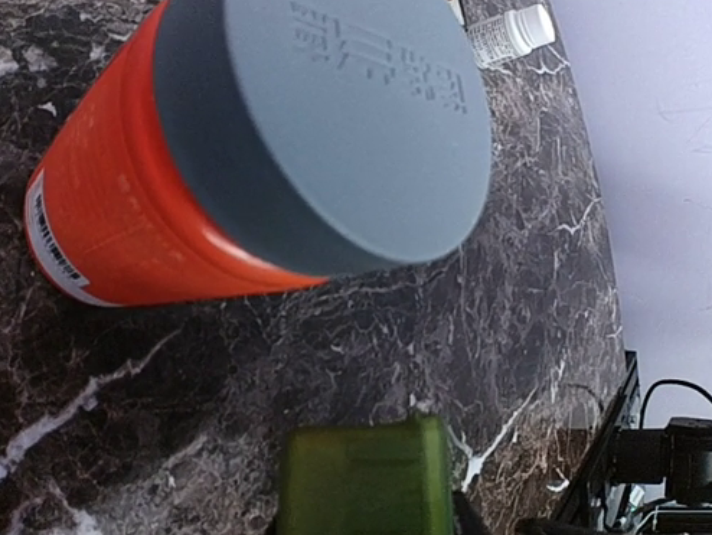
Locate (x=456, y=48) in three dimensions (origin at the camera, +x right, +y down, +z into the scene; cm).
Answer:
(1.6, -3.5, 7.2)

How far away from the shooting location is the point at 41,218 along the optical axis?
94 millimetres

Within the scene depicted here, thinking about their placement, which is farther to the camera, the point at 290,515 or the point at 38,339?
the point at 38,339

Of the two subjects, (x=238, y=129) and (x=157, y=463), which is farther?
(x=157, y=463)

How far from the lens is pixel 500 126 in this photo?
0.35 metres

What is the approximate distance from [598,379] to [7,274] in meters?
0.52

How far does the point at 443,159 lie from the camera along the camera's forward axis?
65 millimetres

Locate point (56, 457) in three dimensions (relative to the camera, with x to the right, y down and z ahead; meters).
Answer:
(-0.082, 0.052, 0.112)

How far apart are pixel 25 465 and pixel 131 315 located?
2.14 inches

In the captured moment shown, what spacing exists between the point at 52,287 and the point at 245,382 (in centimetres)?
7.2

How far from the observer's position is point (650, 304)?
609mm

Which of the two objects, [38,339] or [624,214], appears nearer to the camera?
[38,339]

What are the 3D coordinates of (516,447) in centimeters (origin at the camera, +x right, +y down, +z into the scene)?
(10.8, 12.3, 30.9)

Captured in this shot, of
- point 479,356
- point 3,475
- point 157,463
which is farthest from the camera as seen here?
point 479,356

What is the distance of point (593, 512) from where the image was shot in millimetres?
409

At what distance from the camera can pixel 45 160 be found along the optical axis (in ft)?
0.30

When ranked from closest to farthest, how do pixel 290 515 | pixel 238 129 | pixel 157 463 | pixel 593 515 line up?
pixel 238 129 < pixel 290 515 < pixel 157 463 < pixel 593 515

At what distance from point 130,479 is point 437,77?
133 mm

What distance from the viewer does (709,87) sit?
19.57 inches

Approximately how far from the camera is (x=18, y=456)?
0.10 metres

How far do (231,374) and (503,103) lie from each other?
0.30 meters

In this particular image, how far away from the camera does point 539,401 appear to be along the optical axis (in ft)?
1.13
